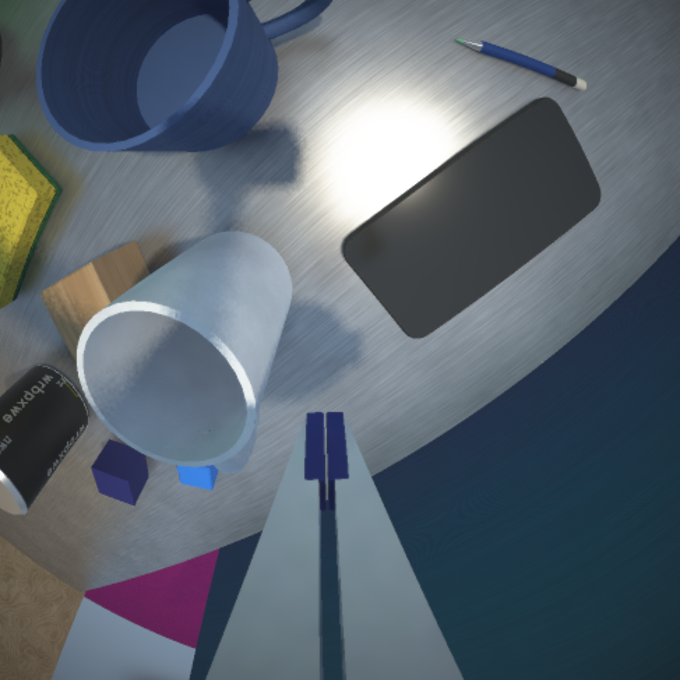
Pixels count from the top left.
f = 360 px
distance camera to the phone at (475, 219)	17.9 cm.
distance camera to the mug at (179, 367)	17.1 cm.
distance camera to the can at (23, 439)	17.4 cm.
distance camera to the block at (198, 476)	24.6 cm.
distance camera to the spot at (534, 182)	16.8 cm.
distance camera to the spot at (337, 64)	14.8 cm.
